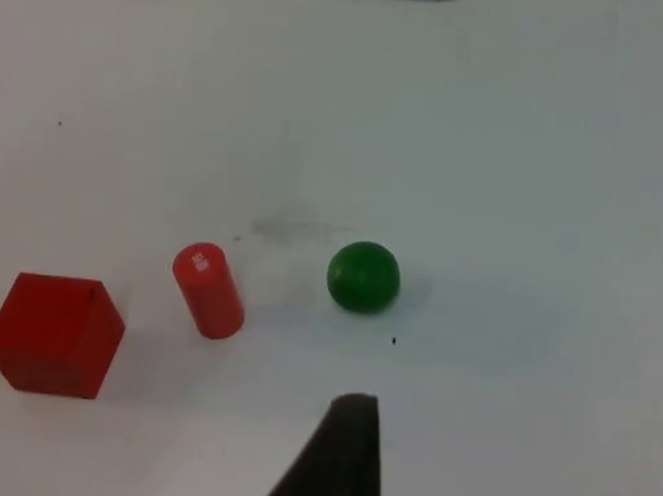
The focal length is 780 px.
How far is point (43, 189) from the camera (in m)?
0.559
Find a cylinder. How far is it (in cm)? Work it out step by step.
Pixel: (208, 289)
Opposite edges: (185, 300), (234, 281)
Span in pixels = sqrt((234 - 185)**2 + (300 - 281)**2) = 53 px
Actual span ~ 2.9 cm
Depth = focal length * actual span / span in pixels = 780 * 2.9 / 53 = 42.7 cm
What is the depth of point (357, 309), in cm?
47.7
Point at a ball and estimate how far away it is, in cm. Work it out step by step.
Pixel: (363, 277)
Opposite edges: (327, 277), (399, 277)
Span in pixels = 399 - 327 = 72 px
Actual span ~ 4.4 cm
Depth = focal length * actual span / span in pixels = 780 * 4.4 / 72 = 47.7 cm
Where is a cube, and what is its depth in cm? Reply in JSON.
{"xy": [54, 333], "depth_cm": 42.6}
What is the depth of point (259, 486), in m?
0.420
